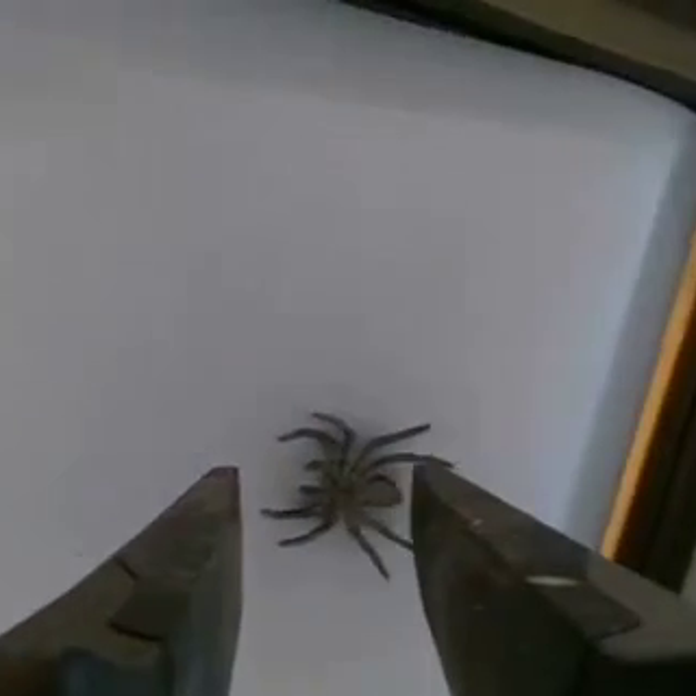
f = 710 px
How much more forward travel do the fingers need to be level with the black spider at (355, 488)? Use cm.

Along where the gripper points, the separation between its tips and the black spider at (355, 488) is 3 cm.

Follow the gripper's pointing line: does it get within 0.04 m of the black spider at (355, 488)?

Yep.

